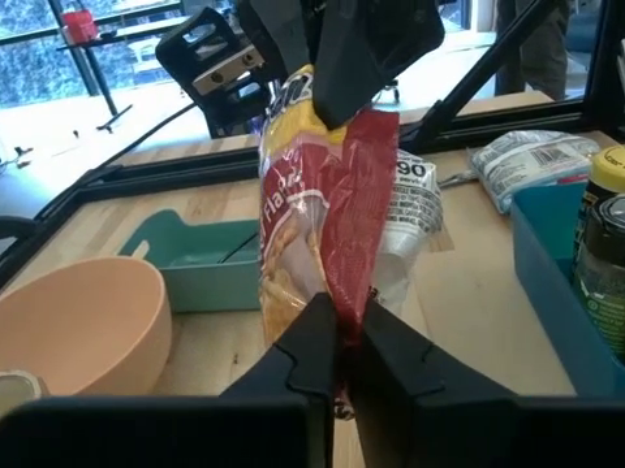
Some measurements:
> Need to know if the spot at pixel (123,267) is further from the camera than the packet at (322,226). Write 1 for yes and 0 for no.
1
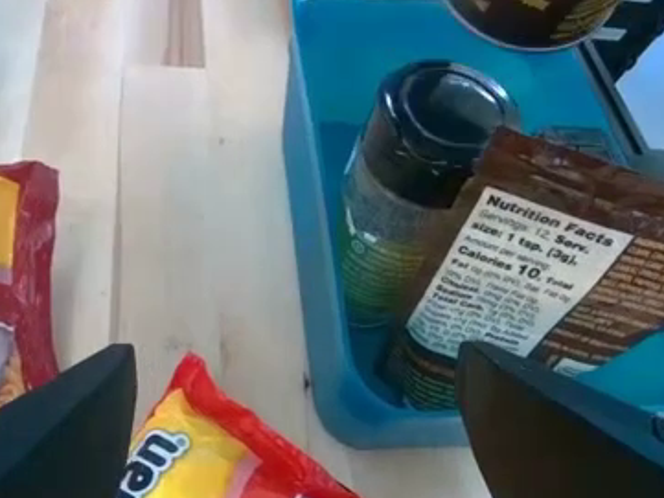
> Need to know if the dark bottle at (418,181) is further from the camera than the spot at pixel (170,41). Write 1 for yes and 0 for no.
0
